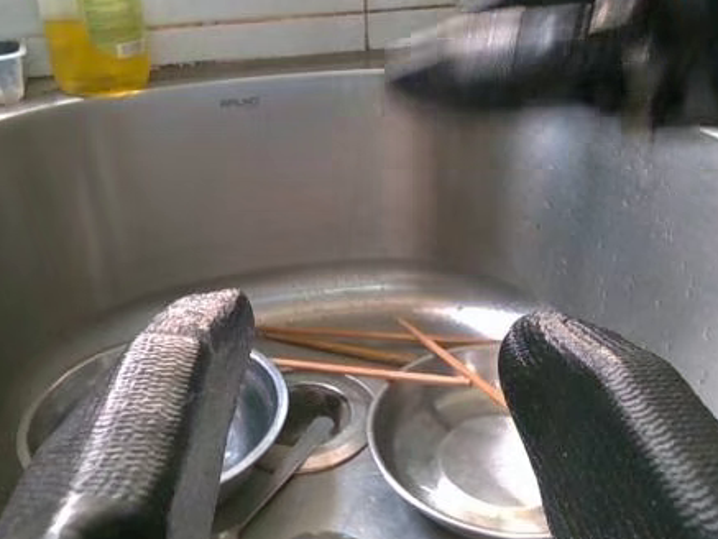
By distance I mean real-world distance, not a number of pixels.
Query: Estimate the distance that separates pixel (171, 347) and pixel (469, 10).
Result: 6.1 inches
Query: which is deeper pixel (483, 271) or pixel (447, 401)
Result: Pixel (483, 271)
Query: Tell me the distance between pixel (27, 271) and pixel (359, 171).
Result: 10.0 inches
